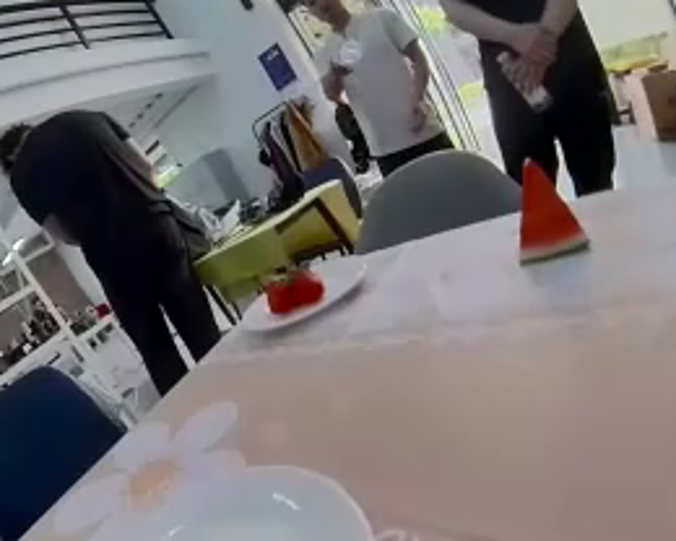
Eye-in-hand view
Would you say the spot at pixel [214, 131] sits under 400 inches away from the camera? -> yes
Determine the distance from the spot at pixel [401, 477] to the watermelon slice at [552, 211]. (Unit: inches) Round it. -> 8 inches
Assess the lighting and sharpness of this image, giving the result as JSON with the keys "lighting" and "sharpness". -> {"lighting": "bright", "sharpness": "soft and somewhat blurry"}
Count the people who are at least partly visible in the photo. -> Three people are at least partly visible.
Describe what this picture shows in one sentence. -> A tilted view across a table with a pale, flower-patterned covering shows a watermelon slice standing upright, a white plate holding a red item, and part of another white dish, with people standing in a bright room behind.
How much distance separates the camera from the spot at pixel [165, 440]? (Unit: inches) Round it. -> 10 inches
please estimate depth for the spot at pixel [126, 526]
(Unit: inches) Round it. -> 7 inches
